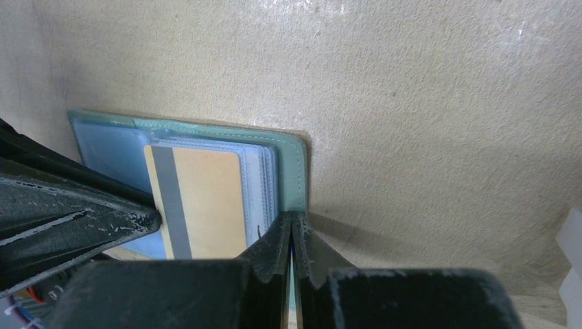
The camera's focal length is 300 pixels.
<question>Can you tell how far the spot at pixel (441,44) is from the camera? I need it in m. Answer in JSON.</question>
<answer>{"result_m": 0.102}</answer>
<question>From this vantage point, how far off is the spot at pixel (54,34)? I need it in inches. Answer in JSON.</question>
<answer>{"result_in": 6.7}</answer>
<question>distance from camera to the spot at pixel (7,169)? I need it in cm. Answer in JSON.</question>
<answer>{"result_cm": 12.5}</answer>
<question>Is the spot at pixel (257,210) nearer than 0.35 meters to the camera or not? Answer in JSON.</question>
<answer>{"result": true}</answer>
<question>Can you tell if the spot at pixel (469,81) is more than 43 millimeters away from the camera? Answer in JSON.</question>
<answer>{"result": true}</answer>
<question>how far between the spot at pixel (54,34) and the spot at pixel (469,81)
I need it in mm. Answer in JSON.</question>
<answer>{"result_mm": 217}</answer>
